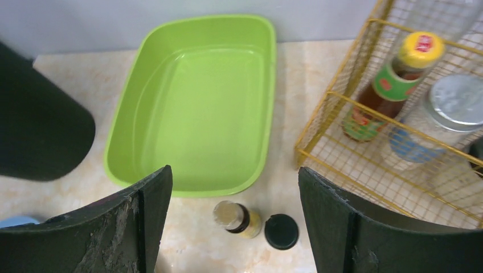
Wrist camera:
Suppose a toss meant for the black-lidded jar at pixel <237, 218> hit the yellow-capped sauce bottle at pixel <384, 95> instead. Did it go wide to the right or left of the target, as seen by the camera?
right
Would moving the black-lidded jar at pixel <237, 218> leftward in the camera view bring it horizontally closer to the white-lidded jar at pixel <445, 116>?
no
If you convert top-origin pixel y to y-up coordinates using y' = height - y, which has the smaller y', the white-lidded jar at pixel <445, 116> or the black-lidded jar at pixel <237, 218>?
the black-lidded jar
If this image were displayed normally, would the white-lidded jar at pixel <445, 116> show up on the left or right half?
right
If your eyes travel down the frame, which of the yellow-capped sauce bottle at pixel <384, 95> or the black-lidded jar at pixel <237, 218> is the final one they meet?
the black-lidded jar
